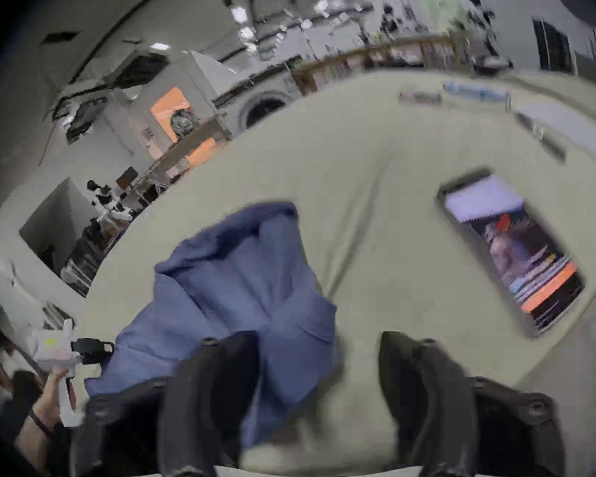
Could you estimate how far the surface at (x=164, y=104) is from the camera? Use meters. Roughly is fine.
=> 4.70 m
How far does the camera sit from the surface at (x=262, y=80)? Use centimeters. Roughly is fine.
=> 118 cm
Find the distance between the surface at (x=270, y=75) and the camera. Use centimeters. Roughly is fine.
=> 116 cm
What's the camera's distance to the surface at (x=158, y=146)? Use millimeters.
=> 5147 mm
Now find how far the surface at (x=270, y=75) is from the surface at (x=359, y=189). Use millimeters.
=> 1466 mm
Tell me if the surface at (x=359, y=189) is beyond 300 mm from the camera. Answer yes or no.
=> no
